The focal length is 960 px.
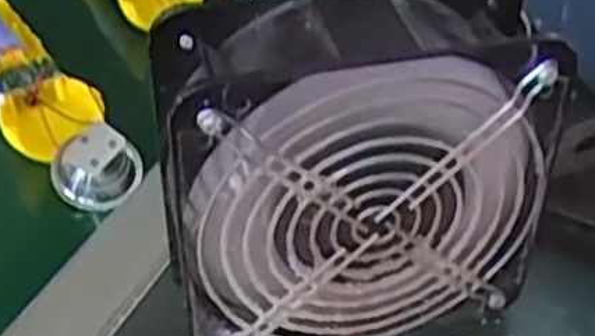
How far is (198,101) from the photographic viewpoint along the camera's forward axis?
31.2cm

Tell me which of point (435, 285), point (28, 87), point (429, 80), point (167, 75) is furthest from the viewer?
point (28, 87)

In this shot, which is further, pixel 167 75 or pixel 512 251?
pixel 512 251

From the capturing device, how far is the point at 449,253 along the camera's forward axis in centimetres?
39.1

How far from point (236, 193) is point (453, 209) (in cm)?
9.1

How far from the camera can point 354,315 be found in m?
0.402

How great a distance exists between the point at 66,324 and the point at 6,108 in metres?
0.153

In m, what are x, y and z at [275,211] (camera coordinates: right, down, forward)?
(-0.008, 0.016, 0.351)

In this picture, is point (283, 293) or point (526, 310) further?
point (526, 310)

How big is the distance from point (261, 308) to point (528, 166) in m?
0.120

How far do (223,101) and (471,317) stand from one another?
178mm

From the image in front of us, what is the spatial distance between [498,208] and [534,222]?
1.12 inches

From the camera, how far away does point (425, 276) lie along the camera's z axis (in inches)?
15.63

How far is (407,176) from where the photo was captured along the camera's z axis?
1.170 feet

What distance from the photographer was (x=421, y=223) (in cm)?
37.8

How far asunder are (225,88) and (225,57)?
0.047 m

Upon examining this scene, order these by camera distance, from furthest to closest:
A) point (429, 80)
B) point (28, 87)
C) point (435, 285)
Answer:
1. point (28, 87)
2. point (435, 285)
3. point (429, 80)

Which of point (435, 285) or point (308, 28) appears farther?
point (435, 285)

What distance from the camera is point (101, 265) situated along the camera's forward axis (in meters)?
0.447

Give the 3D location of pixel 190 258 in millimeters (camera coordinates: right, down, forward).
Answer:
(-40, 34, 364)

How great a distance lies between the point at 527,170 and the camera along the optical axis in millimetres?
374

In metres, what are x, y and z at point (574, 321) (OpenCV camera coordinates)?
(0.127, 0.070, 0.434)

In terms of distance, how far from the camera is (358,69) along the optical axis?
12.74 inches
